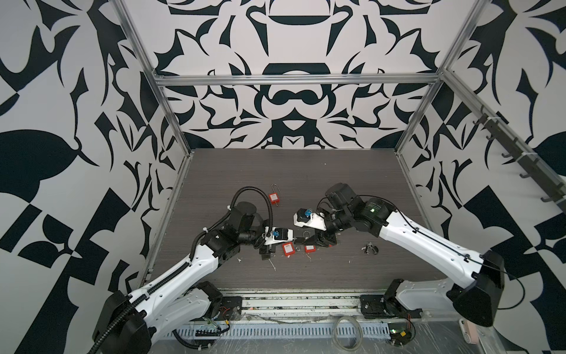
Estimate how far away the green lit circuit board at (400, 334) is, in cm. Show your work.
Actual size ≈ 6.7 cm
Edges: (389, 334), (411, 334)
Size in pixels = 411 - 389 = 22 px
Focal length ≈ 220 px
Depth = focal length · actual size / size in pixels = 220 · 6.7 / 22 = 67.0 cm
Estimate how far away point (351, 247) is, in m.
0.887
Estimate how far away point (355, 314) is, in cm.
74.3
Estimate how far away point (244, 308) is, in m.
0.762
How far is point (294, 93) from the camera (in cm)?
104.4
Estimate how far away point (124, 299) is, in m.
0.417
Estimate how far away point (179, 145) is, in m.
1.215
